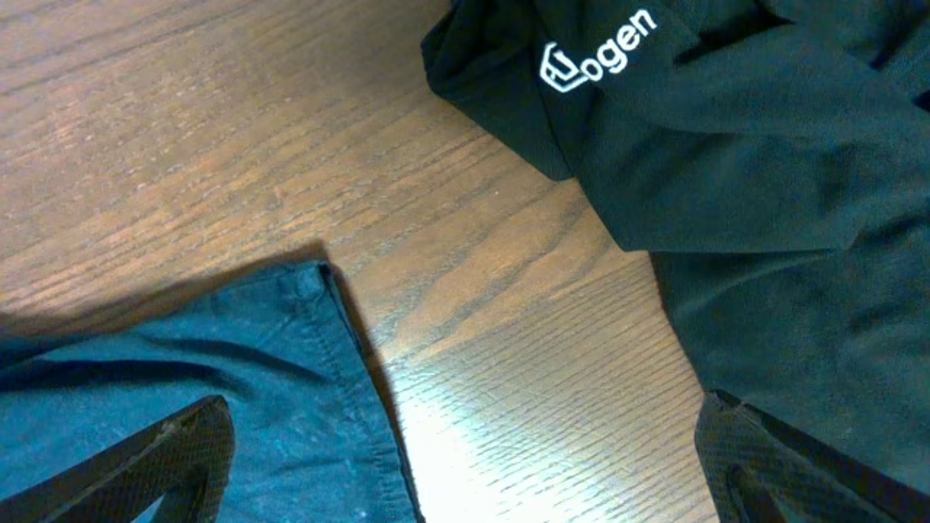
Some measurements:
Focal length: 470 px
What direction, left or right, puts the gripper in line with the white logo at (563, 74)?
Hmm, right.
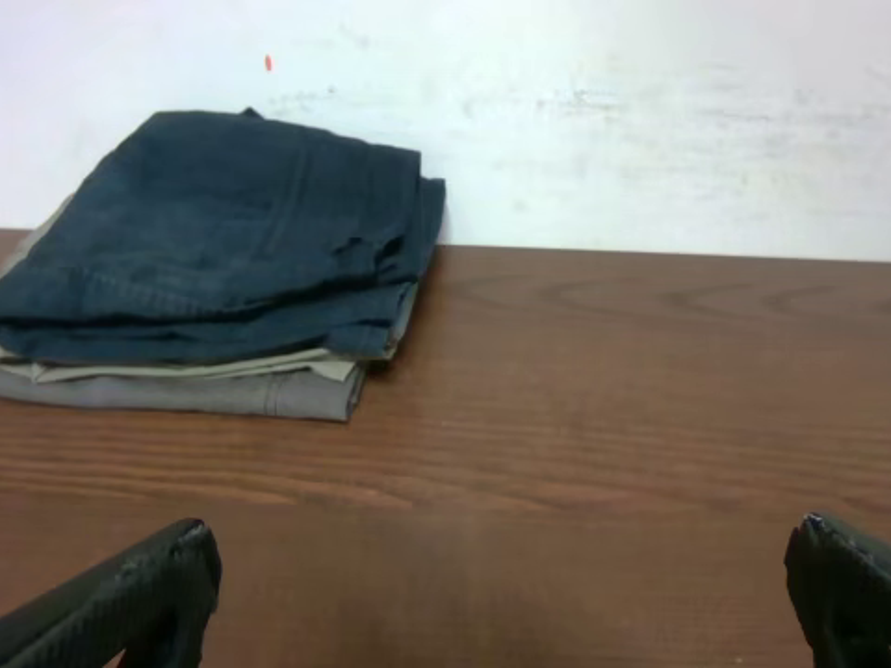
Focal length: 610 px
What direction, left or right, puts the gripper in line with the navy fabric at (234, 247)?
Hmm, left.
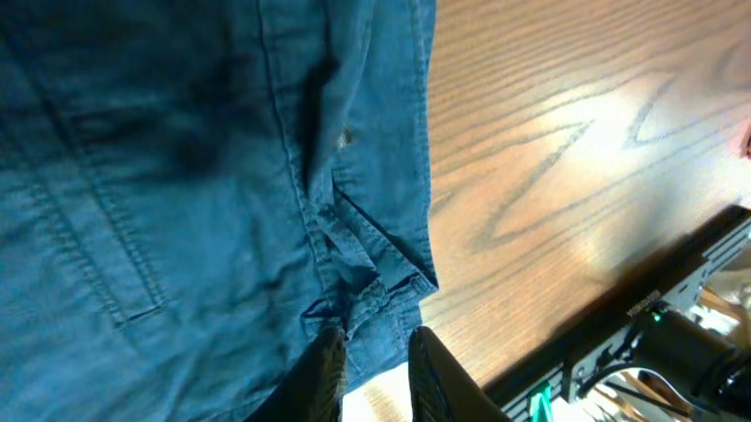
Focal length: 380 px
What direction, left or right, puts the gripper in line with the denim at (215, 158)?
Hmm, left.
